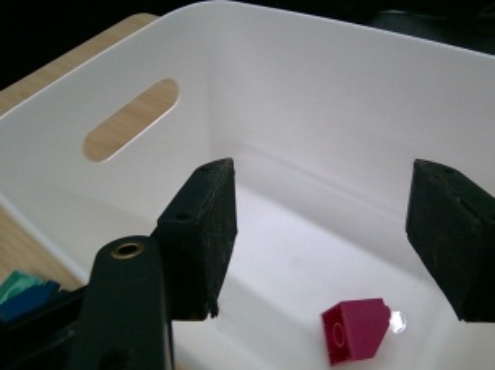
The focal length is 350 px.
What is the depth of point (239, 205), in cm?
31.1
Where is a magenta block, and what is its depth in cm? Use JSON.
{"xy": [356, 328], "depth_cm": 21.8}
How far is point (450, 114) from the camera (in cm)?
20.2
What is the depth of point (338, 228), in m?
0.286
